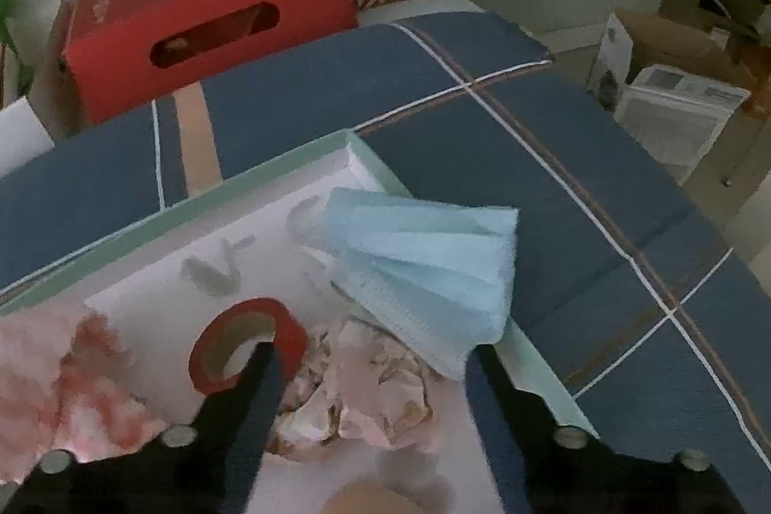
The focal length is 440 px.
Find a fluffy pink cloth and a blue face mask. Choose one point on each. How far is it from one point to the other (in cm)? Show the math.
Fluffy pink cloth: at (41, 378), depth ~ 13.1 cm
Blue face mask: at (427, 270), depth ~ 18.5 cm
Difference across the image ~ 15.9 cm
Depth difference = 18.5 - 13.1 = 5.4 cm
Straight-line distance = sqrt(difference across the image**2 + depth difference**2) = sqrt(15.9**2 + 5.4**2) = 16.8 cm
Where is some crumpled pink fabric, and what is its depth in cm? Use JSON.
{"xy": [377, 392], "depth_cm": 16.7}
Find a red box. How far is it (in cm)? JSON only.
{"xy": [205, 13], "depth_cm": 40.5}
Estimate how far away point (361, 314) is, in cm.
21.3
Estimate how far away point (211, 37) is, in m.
0.423
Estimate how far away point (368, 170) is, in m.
0.254
